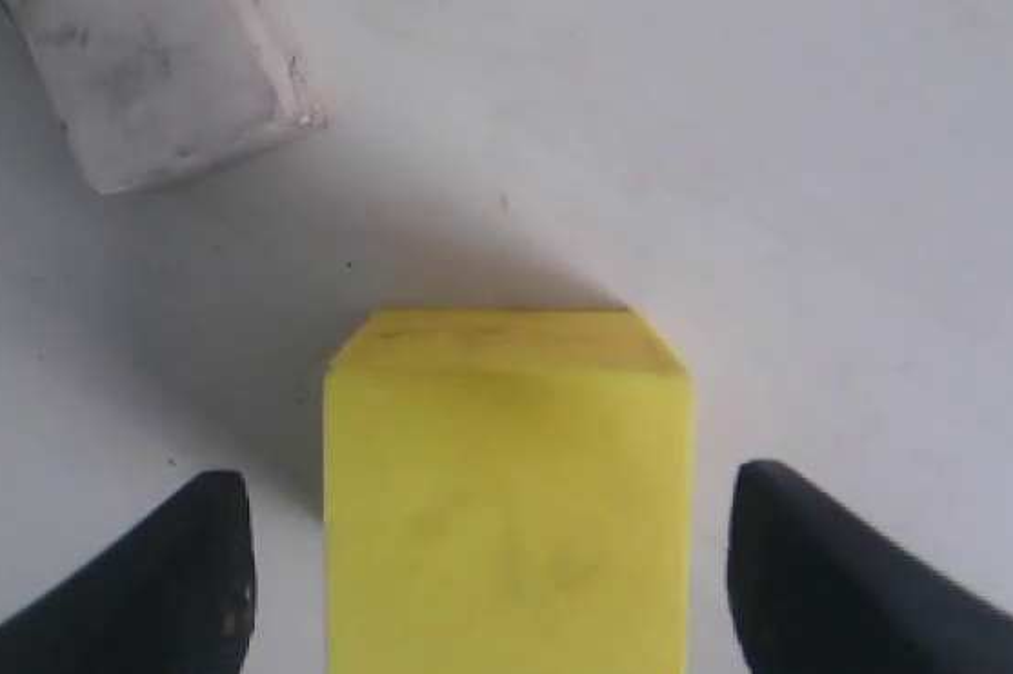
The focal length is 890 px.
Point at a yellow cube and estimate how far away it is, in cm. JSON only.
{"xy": [510, 516], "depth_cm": 14.4}
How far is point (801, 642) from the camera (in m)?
0.098
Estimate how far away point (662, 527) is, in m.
0.143
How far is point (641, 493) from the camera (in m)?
0.143
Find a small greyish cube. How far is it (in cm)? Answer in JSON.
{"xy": [164, 48], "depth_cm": 16.1}
